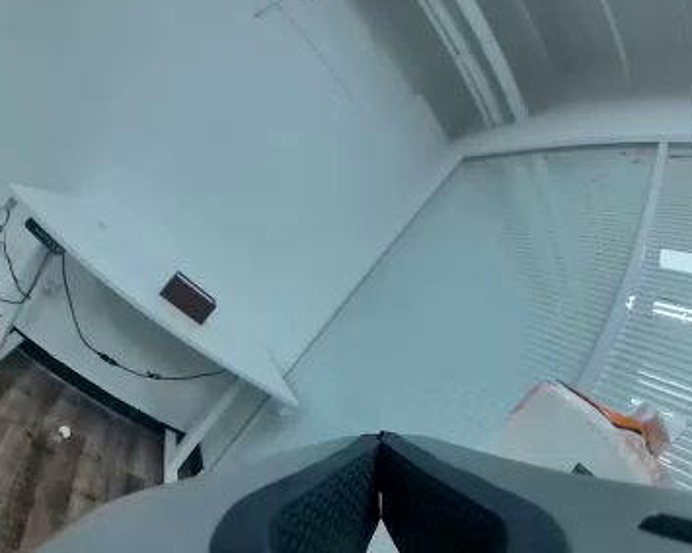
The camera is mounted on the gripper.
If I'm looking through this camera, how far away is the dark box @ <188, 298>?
1.13 metres

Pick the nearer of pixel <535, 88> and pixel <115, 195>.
Pixel <115, 195>

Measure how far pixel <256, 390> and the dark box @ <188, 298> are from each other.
0.67 metres

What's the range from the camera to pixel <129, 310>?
1.32 metres

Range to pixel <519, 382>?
0.73 metres

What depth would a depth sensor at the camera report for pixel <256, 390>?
1.52 metres

